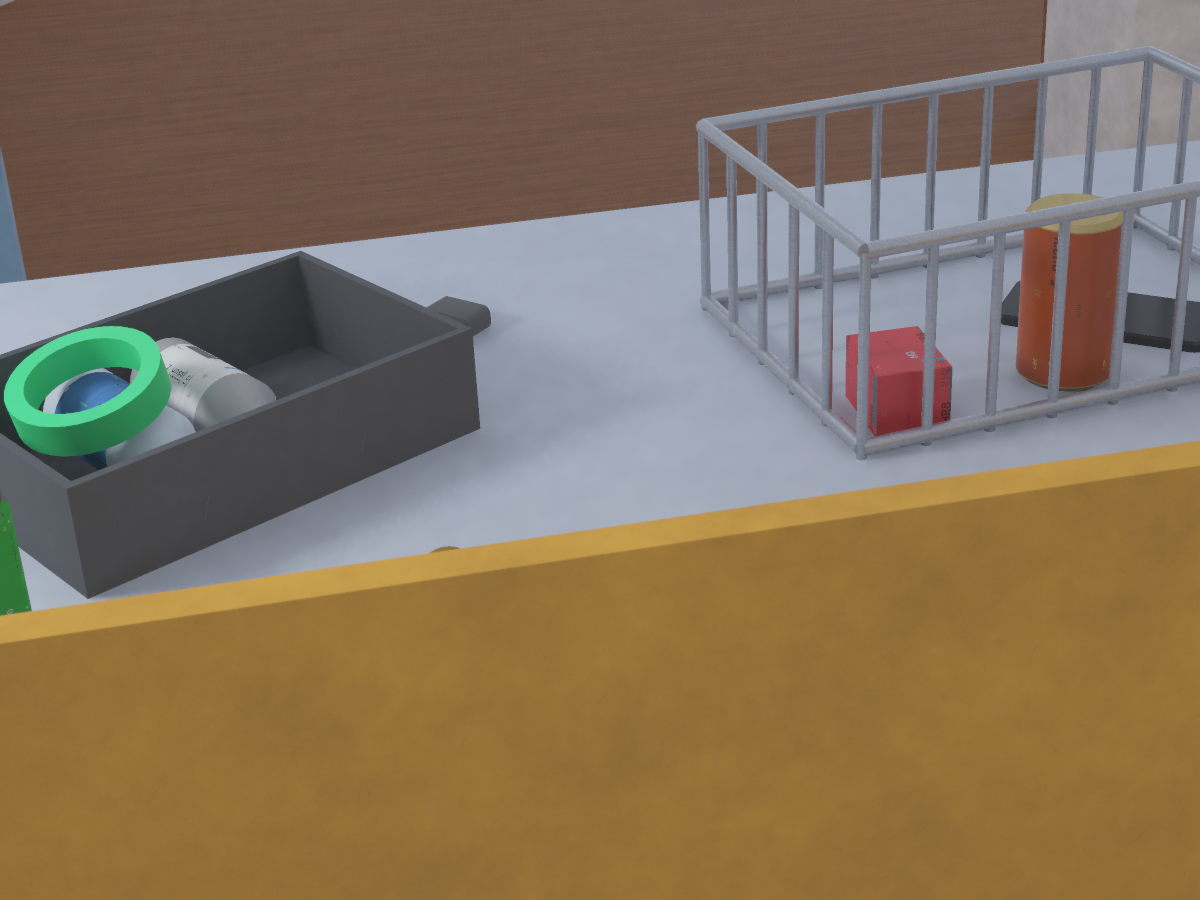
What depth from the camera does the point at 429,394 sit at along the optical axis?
4.323ft

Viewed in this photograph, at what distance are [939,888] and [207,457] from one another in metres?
0.536

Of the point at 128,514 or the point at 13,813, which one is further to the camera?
the point at 128,514

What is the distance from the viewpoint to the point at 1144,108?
1573 millimetres

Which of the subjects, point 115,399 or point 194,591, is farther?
point 115,399

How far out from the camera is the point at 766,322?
4.635 ft

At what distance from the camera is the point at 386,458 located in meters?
1.311

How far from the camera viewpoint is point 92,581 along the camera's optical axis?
3.888ft

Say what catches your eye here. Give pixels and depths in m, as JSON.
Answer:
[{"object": "can", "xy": [1080, 300], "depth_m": 1.333}]

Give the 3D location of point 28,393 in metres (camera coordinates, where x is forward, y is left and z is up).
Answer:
(1.271, 0.363, 0.036)

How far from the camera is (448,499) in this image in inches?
50.18

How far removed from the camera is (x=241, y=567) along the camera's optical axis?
3.975ft

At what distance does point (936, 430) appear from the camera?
1305 mm

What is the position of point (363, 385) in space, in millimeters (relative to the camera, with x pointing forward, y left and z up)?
(1277, 151, 41)

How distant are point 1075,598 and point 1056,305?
0.493 metres

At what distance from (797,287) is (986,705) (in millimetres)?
537

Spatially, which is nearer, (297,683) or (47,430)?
(297,683)

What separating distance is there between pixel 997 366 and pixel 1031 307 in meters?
0.075
